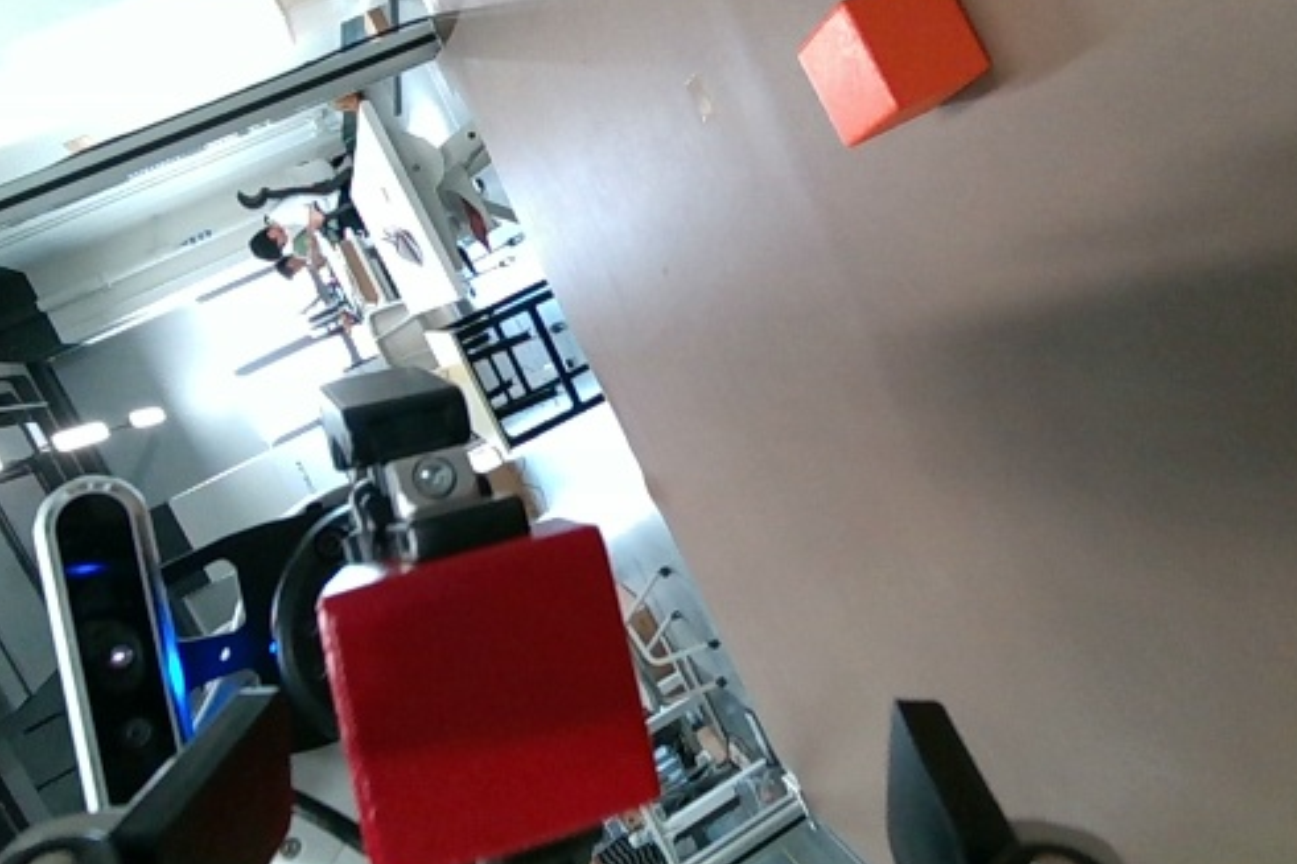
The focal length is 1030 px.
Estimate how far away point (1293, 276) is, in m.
0.324
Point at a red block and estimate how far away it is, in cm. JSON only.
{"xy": [487, 701], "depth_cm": 19.6}
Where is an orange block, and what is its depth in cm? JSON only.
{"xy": [899, 48], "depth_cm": 40.2}
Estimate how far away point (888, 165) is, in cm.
50.5
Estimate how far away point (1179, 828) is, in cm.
53.7
